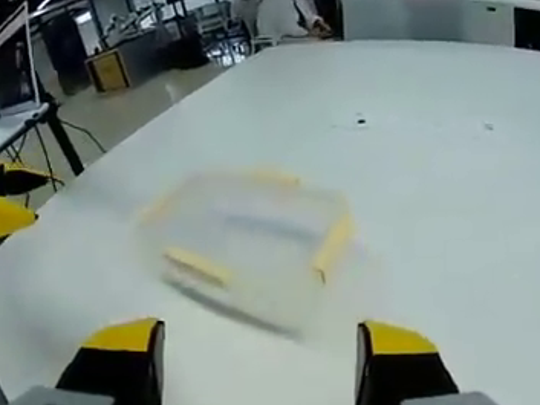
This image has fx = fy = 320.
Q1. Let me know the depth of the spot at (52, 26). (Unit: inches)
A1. Estimated at 160.3 in.

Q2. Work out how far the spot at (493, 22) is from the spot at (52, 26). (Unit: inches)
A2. Close to 247.7 in.

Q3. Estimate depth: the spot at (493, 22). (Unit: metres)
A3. Estimated at 1.742 m.

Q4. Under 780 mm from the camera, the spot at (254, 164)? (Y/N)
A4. Y.

